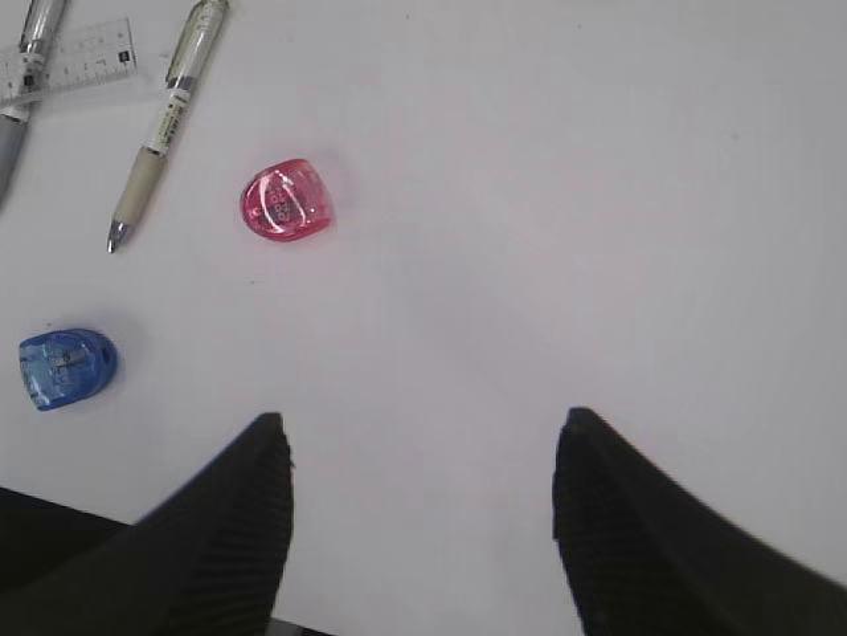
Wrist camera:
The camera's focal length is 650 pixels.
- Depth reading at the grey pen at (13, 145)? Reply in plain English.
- That's 32.4 cm.
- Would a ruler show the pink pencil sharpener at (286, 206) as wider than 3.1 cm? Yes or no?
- yes
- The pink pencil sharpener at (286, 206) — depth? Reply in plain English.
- About 31.8 cm from the camera.
